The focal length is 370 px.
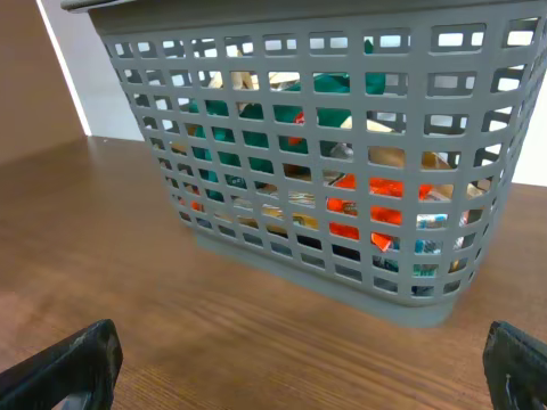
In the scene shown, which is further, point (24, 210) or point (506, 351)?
point (24, 210)

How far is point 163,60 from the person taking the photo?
316 mm

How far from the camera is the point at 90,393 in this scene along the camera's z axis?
3.39 inches

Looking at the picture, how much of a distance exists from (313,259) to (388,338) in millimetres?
95

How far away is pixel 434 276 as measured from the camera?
27.4cm

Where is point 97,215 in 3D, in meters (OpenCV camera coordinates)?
(-0.273, 0.017, 0.599)

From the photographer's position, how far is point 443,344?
11.80 inches

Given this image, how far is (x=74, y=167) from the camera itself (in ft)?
2.713

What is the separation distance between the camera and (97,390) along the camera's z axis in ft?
0.288

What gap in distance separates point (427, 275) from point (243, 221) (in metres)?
0.183

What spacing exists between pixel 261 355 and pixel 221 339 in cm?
4.3

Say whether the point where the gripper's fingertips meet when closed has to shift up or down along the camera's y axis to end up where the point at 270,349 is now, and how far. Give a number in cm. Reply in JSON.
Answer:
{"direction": "down", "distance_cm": 9.0}

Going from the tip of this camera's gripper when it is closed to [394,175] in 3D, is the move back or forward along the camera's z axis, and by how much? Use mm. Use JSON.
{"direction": "forward", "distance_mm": 140}

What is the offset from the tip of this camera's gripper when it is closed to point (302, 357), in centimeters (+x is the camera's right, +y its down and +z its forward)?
(1.7, 9.3, 21.5)

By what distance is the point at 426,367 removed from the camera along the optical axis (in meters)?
0.283

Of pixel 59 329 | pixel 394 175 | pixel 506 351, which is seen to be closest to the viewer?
pixel 506 351

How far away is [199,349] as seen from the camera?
1.092 ft

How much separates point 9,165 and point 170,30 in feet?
2.633

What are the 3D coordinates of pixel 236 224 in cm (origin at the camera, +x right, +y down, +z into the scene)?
(-3.6, 2.0, 38.0)

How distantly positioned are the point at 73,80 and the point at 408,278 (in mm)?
1022

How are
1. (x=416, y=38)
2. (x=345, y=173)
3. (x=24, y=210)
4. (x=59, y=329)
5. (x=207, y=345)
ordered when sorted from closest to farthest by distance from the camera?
(x=416, y=38), (x=345, y=173), (x=207, y=345), (x=59, y=329), (x=24, y=210)

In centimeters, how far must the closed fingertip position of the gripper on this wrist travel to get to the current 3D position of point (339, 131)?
17.5

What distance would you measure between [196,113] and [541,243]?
0.399 m

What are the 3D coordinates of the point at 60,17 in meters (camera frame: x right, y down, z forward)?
(-0.501, -0.445, 0.912)

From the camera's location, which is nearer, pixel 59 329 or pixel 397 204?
pixel 397 204

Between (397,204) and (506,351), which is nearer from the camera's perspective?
(506,351)

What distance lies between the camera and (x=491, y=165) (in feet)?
0.736
